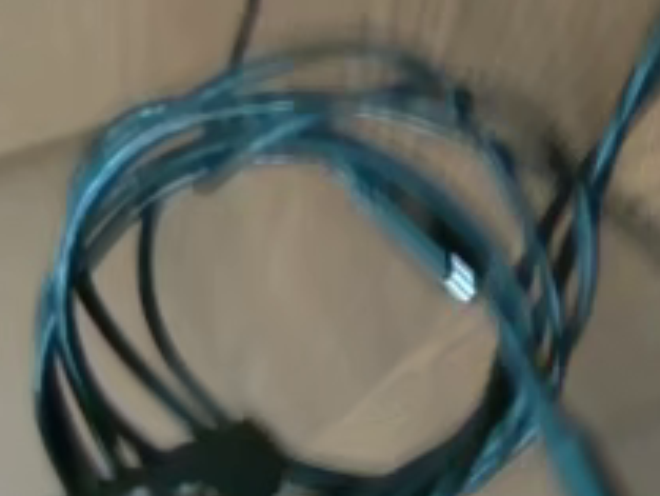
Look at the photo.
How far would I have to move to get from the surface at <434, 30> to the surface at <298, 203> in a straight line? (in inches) 10 in
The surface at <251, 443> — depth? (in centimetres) 24 cm
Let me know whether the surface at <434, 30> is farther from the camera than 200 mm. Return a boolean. True
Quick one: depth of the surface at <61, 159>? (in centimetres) 104 cm
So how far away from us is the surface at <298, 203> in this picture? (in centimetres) 63 cm
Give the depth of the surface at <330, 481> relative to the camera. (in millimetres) 248 mm
